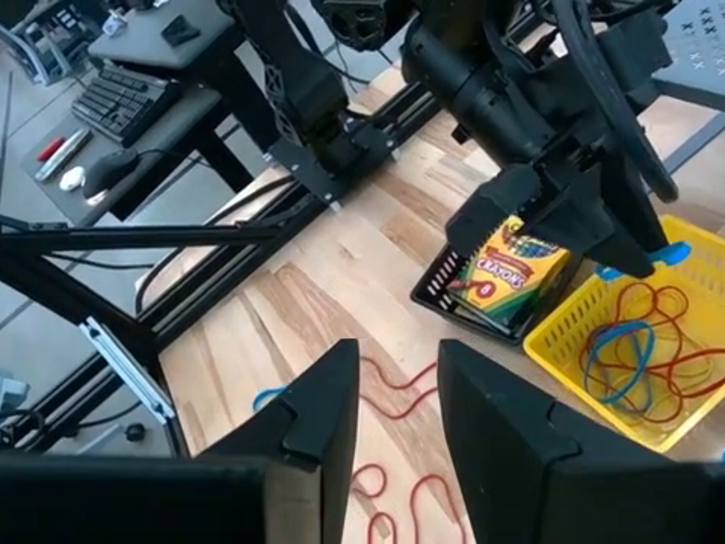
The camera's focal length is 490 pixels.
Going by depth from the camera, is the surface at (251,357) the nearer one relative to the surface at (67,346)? Yes.
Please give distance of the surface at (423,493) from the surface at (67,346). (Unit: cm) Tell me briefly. Estimated: 242.0 cm.
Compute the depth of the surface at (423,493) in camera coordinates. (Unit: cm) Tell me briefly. Estimated at 39.6 cm.
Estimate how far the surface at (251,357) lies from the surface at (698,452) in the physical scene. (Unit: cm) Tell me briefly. Straight line: 42.8 cm.
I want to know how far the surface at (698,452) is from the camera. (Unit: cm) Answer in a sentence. The surface at (698,452) sits about 33.2 cm away.
